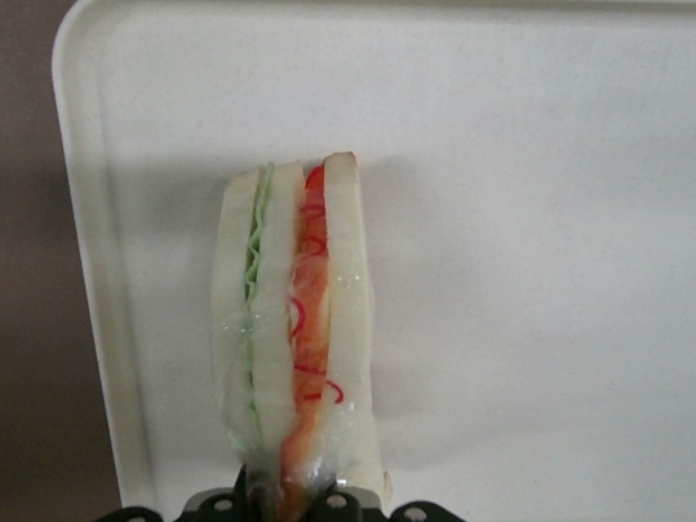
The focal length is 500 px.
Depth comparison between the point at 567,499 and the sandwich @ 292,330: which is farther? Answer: Of the point at 567,499 and the sandwich @ 292,330, the one with the larger depth is the point at 567,499.
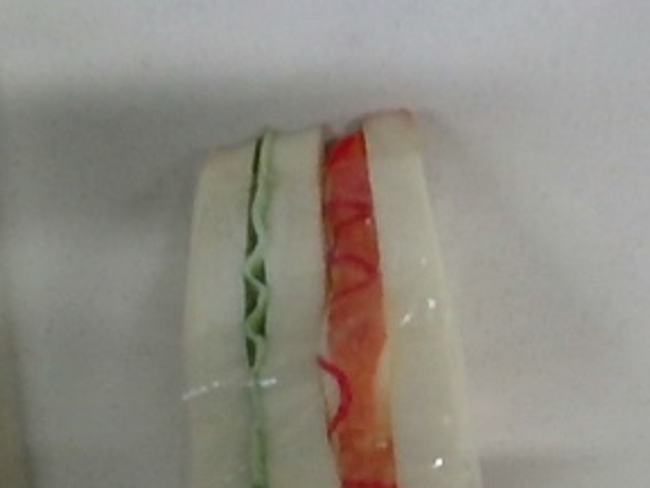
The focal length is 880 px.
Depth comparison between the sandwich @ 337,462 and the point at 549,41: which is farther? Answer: Of the sandwich @ 337,462 and the point at 549,41, the one with the larger depth is the point at 549,41.
